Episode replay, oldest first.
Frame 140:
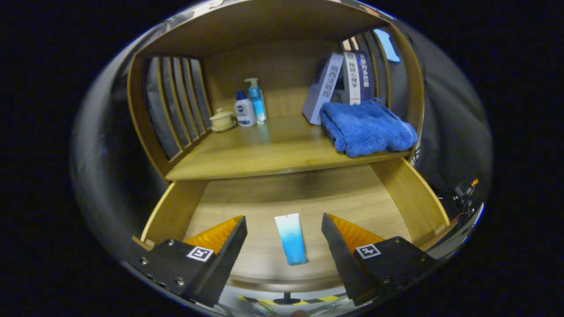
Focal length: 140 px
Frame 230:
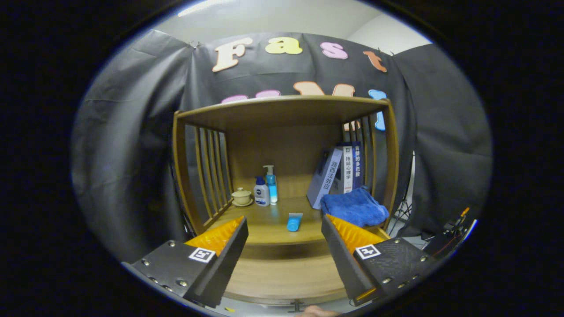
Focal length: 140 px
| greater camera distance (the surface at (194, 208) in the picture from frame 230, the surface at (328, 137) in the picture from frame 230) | The surface at (328, 137) in the picture from frame 230 |
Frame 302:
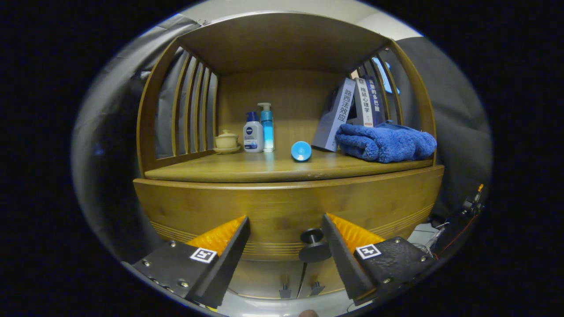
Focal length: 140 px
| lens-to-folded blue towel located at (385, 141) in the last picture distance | 163 mm |
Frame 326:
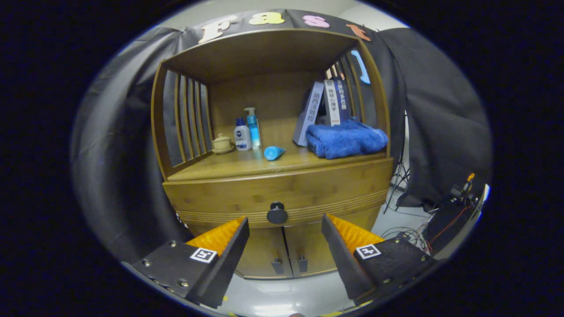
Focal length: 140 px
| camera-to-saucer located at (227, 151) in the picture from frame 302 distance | 394 mm |
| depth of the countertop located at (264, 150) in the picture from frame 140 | 282 mm |
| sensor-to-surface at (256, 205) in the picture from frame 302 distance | 137 mm |
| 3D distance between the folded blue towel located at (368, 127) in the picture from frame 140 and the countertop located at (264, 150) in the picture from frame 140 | 197 mm |
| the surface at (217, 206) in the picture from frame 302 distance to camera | 136 mm |
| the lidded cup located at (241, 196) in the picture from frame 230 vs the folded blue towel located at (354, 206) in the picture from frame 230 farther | The lidded cup |
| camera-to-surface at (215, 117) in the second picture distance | 326 mm |
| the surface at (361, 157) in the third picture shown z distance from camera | 215 mm |
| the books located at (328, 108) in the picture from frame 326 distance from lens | 414 mm |
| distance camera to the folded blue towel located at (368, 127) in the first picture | 200 mm |
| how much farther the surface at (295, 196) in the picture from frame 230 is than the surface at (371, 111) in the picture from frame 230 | 285 mm |
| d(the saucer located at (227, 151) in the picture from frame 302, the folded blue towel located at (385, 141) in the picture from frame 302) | 385 mm |
